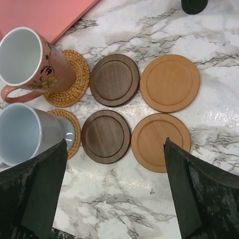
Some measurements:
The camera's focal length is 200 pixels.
What's the z-distance of the pale blue cup at <23, 135> from the camera? around 305mm
What's the depth to the pink flowered cup at <27, 62>? around 311mm
Compute the depth of the spot at <197, 91> in camera coordinates. around 282mm
